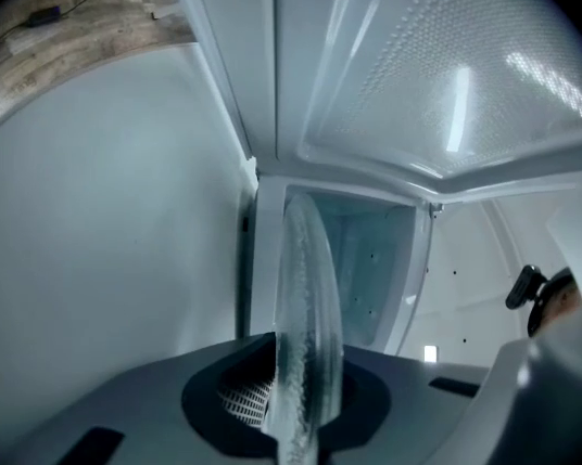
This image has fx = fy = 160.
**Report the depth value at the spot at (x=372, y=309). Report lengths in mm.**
approx. 272 millimetres

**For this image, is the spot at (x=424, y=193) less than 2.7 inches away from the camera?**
no

